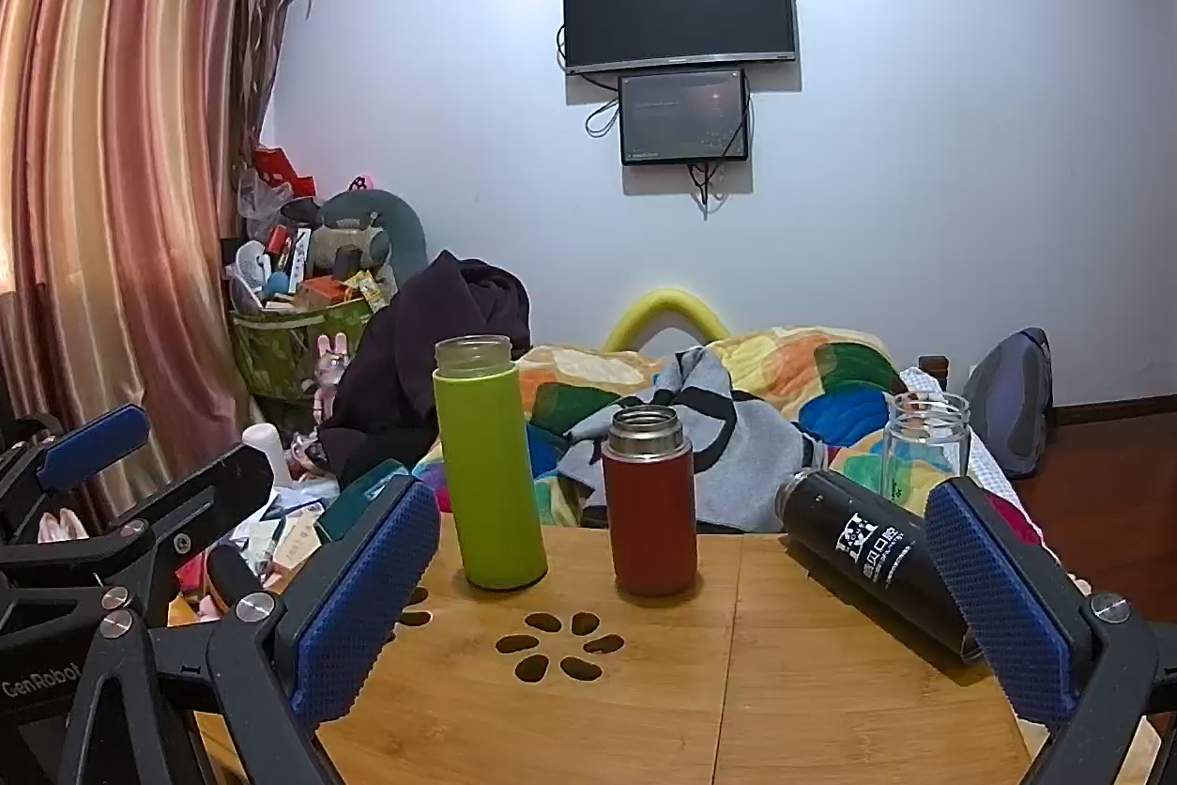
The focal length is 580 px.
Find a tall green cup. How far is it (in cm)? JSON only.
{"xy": [489, 464], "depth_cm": 37.0}
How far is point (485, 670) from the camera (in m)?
0.291
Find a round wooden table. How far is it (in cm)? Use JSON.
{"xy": [691, 750], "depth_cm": 23.4}
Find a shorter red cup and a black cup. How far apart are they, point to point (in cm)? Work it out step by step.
Shorter red cup: pixel (650, 501), depth ≈ 36.1 cm
Black cup: pixel (878, 548), depth ≈ 33.0 cm
Offset across the image ≈ 14.7 cm
Depth offset = 36.1 - 33.0 = 3.1 cm
Straight-line distance = sqrt(offset across the image^2 + depth offset^2) = sqrt(14.7^2 + 3.1^2) = 15.0 cm
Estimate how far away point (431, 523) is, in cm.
10.3
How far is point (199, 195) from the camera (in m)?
1.510
